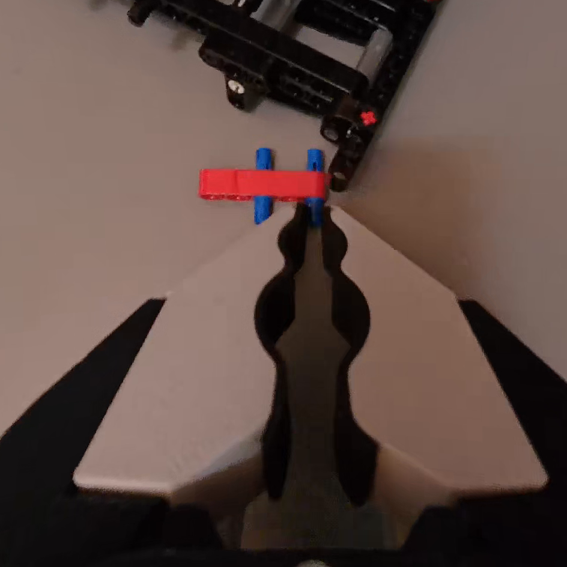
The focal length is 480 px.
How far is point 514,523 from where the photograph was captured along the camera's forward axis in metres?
0.06

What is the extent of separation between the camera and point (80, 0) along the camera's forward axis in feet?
0.55

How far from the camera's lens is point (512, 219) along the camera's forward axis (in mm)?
150

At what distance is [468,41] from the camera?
0.530 ft

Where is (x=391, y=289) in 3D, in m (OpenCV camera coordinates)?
(0.023, 0.001, 0.099)

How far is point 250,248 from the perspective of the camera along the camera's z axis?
113 millimetres

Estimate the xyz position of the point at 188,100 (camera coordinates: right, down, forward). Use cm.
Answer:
(-3.1, -6.1, 16.1)

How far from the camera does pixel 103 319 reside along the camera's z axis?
0.489 feet

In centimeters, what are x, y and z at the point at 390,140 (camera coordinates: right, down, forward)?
(3.6, -4.8, 15.6)

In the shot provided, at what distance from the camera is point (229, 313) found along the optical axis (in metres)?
0.09

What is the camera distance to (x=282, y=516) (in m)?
0.14

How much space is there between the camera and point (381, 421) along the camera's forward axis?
0.07 meters
